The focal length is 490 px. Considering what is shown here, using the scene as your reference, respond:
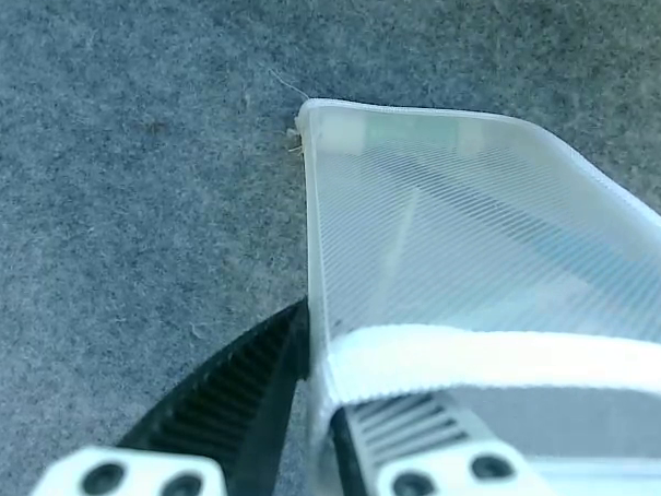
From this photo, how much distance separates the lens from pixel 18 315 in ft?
0.884

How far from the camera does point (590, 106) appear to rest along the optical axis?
0.281 m

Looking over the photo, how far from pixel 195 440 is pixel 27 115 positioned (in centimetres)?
25.4

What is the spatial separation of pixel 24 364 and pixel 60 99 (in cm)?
14.6

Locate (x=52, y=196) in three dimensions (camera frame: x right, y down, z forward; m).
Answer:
(-0.152, -0.028, 0.269)

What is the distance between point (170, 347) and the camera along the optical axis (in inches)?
10.76

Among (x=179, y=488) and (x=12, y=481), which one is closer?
(x=179, y=488)

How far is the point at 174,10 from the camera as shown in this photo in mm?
271

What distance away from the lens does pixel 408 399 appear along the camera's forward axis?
0.094 m

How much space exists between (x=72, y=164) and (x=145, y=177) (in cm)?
4.0

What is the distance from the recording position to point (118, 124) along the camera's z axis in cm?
27.0

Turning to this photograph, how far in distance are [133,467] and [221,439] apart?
0.61 inches

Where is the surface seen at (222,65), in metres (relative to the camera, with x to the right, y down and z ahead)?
(-0.060, -0.101, 0.272)

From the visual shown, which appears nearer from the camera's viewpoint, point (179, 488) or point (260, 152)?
point (179, 488)

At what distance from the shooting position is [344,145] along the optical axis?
0.259 m

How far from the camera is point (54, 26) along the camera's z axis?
0.268 metres

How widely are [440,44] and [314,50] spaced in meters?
0.071

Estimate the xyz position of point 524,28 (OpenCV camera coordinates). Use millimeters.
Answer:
(109, -123, 278)

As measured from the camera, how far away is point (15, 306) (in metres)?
0.269

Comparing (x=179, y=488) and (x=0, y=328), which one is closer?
(x=179, y=488)

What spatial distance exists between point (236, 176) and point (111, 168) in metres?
0.068
